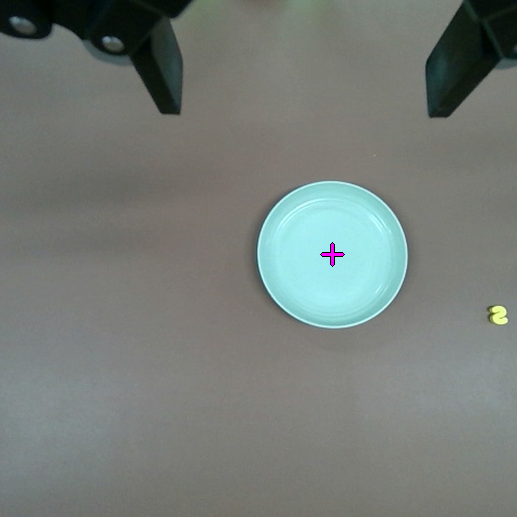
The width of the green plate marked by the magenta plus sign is 20.0 cm.
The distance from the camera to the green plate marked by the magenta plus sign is 56.9 cm.
